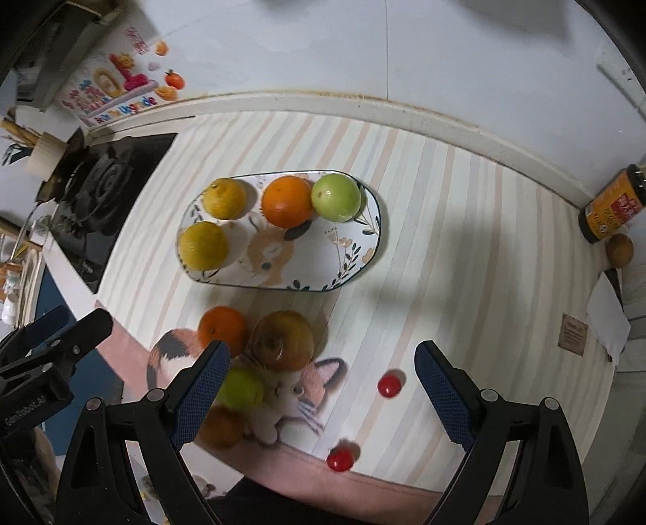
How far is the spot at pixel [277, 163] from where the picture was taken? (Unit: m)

0.358 meters

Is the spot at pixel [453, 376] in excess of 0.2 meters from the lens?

no

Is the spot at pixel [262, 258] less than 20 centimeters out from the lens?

no

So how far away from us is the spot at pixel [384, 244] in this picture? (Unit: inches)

11.7 inches

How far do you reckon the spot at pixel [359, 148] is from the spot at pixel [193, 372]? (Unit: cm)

36.3 centimeters

